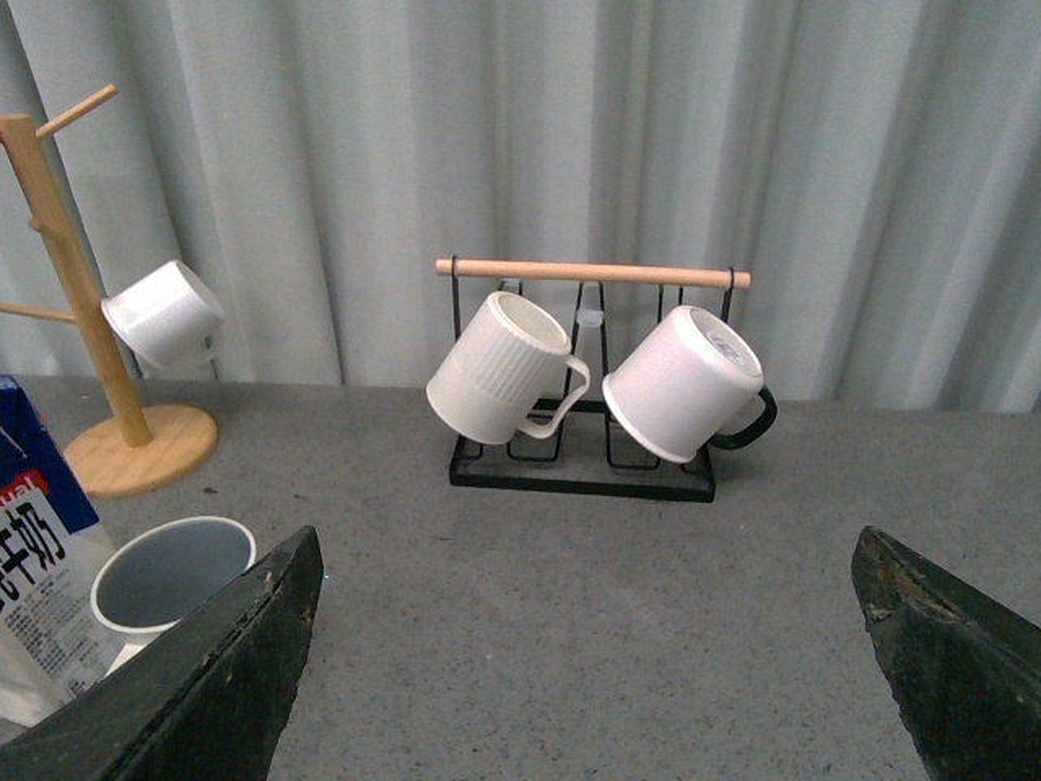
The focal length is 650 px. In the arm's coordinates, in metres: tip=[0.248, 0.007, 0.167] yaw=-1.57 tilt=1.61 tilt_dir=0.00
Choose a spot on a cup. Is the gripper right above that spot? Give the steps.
Cup: at (511, 353)
Going straight down, the gripper lands: below the image
Gap right in the image ≈ -0.020 m
Gap up in the image ≈ 0.355 m
Image right, in the arm's axes = (cos(yaw), sin(yaw)) = (cos(-1.57), sin(-1.57)) = (0.001, -1.000)
Image up, in the arm's axes = (-sin(yaw), cos(yaw)) = (1.000, 0.001)
Move = gap right × image right + gap up × image up = -0.020 × (0.001, -1.000) + 0.355 × (1.000, 0.001) = (0.355, 0.020) m
Target = tip + move = (0.248, 0.007) + (0.355, 0.020) = (0.603, 0.027) m
Distance to move = √(0.355² + 0.020²) = 0.356 m
Lined up (within 0.02 m)? 0.356 ≥ 0.02, so no
